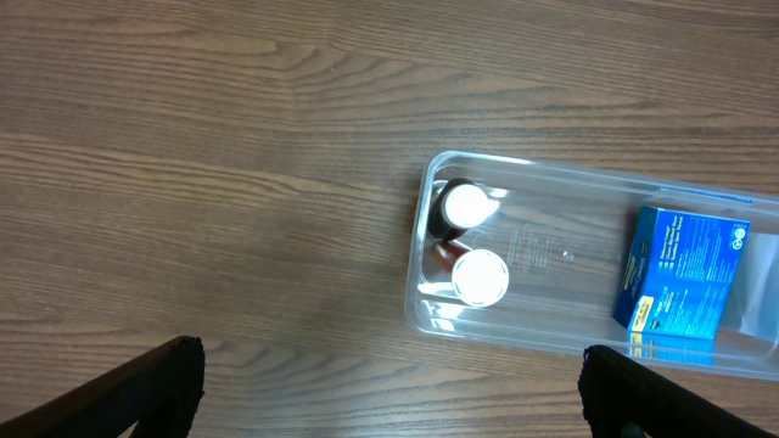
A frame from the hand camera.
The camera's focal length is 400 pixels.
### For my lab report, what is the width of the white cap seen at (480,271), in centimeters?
Maybe 3.3cm.

